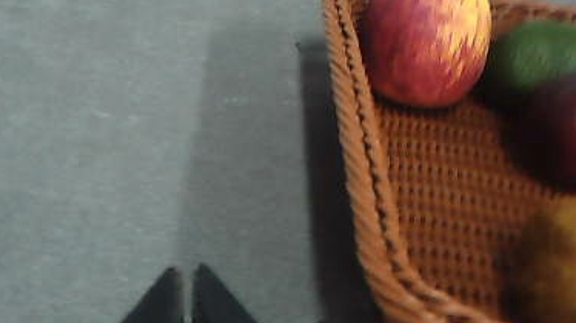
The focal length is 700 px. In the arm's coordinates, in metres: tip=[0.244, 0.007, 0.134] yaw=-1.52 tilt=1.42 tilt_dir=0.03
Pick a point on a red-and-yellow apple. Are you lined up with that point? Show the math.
Red-and-yellow apple: pixel (425, 40)
Spot straight below the gripper: below the image
Error right in the image ≈ 0.130 m
Error up in the image ≈ 0.249 m
Image right, in the arm's axes = (cos(yaw), sin(yaw)) = (cos(-1.52), sin(-1.52)) = (0.051, -0.999)
Image up, in the arm's axes = (-sin(yaw), cos(yaw)) = (0.999, 0.051)
Move = error right × image right + error up × image up = 0.130 × (0.051, -0.999) + 0.249 × (0.999, 0.051) = (0.255, -0.117) m
New position = tip + move = (0.244, 0.007) + (0.255, -0.117) = (0.499, -0.110) m
Distance to move = √(0.255² + (-0.117)²) = 0.281 m
Lined up (within 0.02 m)? 0.281 ≥ 0.02, so no
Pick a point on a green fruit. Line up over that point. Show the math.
Green fruit: pixel (556, 53)
Spot straight below the gripper: below the image
Error right in the image ≈ 0.205 m
Error up in the image ≈ 0.257 m
Image right, in the arm's axes = (cos(yaw), sin(yaw)) = (cos(-1.52), sin(-1.52)) = (0.051, -0.999)
Image up, in the arm's axes = (-sin(yaw), cos(yaw)) = (0.999, 0.051)
Move = error right × image right + error up × image up = 0.205 × (0.051, -0.999) + 0.257 × (0.999, 0.051) = (0.267, -0.192) m
New position = tip + move = (0.244, 0.007) + (0.267, -0.192) = (0.511, -0.185) m
Distance to move = √(0.267² + (-0.192)²) = 0.329 m
Already lined up (within 0.02 m)? 0.329 ≥ 0.02, so no
